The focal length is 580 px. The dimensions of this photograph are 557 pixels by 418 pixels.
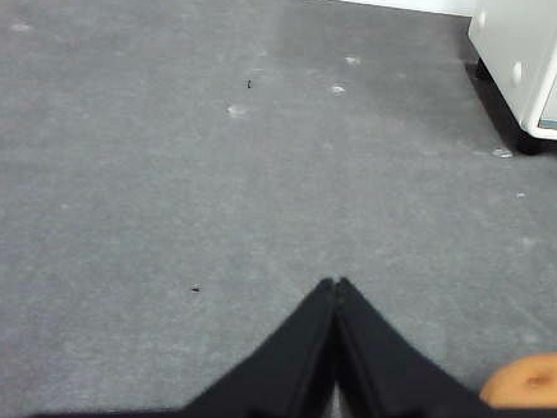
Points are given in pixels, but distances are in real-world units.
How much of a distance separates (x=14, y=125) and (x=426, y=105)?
312 millimetres

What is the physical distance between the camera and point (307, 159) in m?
0.398

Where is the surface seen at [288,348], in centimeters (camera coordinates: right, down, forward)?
(0.2, 2.3, 9.7)

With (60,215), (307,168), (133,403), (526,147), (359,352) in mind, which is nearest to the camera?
(359,352)

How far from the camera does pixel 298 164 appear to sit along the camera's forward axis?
1.288ft

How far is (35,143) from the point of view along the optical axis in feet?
1.265

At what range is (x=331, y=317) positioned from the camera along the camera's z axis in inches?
4.31

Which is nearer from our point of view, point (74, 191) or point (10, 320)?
point (10, 320)

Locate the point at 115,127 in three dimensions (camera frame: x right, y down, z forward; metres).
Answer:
(-0.112, -0.057, 0.412)

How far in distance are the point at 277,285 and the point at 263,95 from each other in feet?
0.722

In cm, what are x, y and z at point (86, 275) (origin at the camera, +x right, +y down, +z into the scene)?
(-9.3, 3.2, 29.5)

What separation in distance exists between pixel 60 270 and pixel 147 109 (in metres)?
0.174

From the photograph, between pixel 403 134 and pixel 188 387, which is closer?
pixel 188 387

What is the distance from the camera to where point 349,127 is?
0.442 meters

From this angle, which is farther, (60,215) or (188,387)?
(60,215)

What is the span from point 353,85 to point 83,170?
0.247 m

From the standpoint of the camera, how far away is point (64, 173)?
36.3 cm

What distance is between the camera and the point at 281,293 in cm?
29.4

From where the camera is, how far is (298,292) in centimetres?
29.5

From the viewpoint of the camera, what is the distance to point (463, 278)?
1.023 feet

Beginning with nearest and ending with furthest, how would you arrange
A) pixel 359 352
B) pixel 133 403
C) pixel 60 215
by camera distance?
pixel 359 352 → pixel 133 403 → pixel 60 215

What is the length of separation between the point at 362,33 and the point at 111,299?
446 mm

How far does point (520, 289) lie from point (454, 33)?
427 mm
